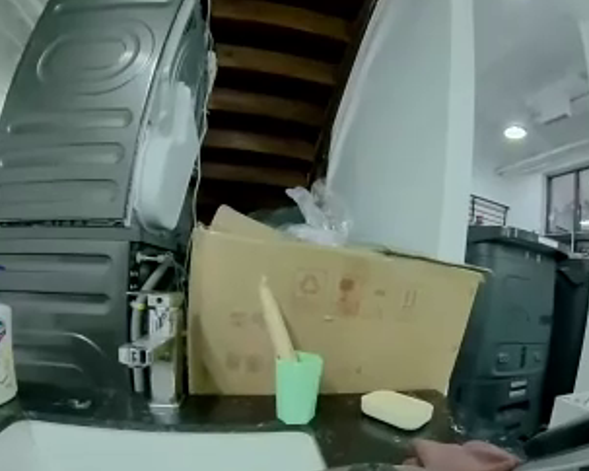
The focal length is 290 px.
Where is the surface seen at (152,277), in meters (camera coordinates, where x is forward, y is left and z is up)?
(0.786, 0.381, -0.096)

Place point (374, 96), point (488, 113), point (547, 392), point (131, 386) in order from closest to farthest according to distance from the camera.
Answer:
point (131, 386) < point (547, 392) < point (374, 96) < point (488, 113)

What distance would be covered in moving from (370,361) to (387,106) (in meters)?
1.253

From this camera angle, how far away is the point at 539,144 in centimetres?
479.9

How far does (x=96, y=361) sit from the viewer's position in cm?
66.7

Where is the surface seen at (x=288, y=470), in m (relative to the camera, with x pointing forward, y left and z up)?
(0.264, 0.020, -0.255)

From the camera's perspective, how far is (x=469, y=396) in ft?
2.651

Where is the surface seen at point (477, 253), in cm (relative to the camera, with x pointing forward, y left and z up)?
(93.1, -64.5, -3.9)

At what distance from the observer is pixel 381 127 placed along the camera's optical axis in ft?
4.535

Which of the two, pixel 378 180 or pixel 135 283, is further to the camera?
pixel 378 180

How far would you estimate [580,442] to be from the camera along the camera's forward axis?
12.6cm

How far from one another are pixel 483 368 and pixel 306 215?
2.684 ft

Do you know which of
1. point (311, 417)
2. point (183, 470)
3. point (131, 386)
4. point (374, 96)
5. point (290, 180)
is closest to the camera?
point (183, 470)

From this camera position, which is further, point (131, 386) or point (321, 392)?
point (131, 386)

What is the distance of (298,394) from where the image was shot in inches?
14.39

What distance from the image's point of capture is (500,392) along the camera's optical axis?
2.616 ft

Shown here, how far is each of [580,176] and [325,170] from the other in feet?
17.989

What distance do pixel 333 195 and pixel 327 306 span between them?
0.286 m

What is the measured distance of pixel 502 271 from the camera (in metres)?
0.879

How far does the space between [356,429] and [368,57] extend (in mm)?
2151

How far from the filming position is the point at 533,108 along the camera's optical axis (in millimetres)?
4348

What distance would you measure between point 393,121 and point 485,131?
5306mm

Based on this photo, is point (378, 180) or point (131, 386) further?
point (378, 180)
